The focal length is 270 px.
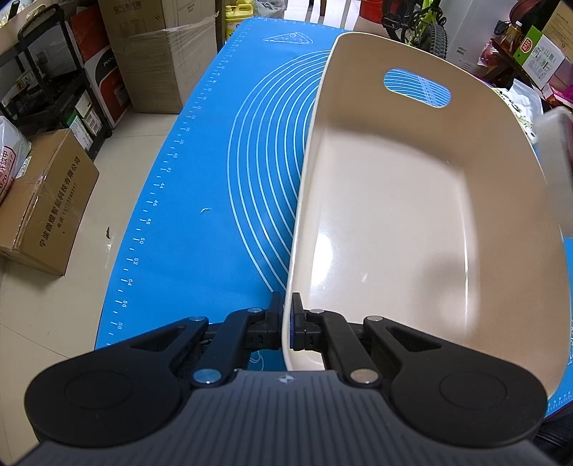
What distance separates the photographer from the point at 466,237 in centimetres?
24.4

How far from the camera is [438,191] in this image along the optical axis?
0.868ft

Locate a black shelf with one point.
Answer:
[47,89]

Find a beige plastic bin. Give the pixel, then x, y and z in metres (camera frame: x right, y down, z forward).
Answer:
(411,200), at (0.129, -0.035, 0.256)

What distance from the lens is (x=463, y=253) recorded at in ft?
0.775

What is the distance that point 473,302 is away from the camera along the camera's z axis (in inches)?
8.38

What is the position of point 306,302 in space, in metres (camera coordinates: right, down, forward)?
(0.014, 0.053, 0.204)

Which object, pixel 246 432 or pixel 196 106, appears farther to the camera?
pixel 196 106

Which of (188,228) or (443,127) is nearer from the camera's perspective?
(188,228)

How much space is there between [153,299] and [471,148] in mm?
364

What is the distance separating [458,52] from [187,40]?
1.333 metres

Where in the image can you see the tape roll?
[557, 143]

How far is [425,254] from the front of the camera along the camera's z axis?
0.233 m

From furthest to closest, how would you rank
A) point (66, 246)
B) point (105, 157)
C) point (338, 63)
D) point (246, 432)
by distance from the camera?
point (105, 157) → point (66, 246) → point (338, 63) → point (246, 432)

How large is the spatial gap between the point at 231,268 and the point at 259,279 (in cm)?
2.5

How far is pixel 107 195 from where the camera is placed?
0.724 m

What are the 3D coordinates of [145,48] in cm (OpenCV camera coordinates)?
(-45.1, -58.9, 60.9)

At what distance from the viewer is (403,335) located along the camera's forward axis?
75mm

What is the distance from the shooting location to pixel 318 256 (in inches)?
8.72

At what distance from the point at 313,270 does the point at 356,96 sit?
0.617 ft

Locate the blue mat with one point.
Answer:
(214, 172)
